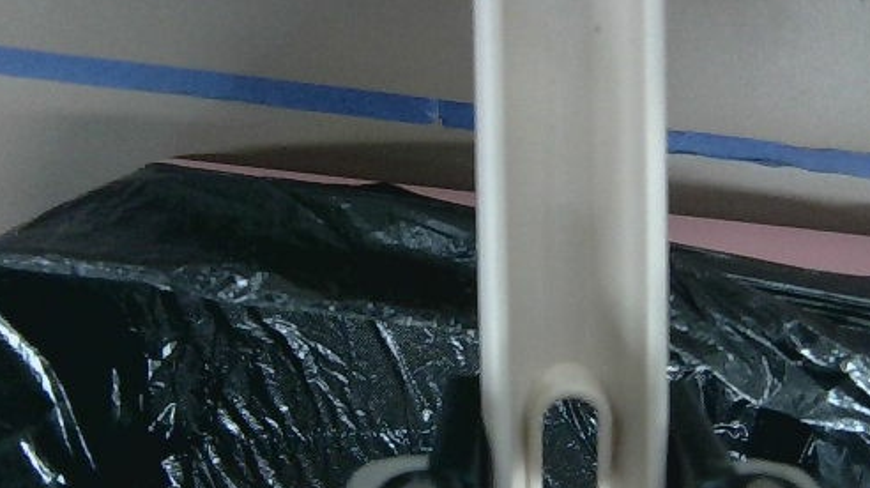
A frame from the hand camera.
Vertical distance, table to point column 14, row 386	62 mm.
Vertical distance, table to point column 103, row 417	26 mm.
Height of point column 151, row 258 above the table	80 mm.
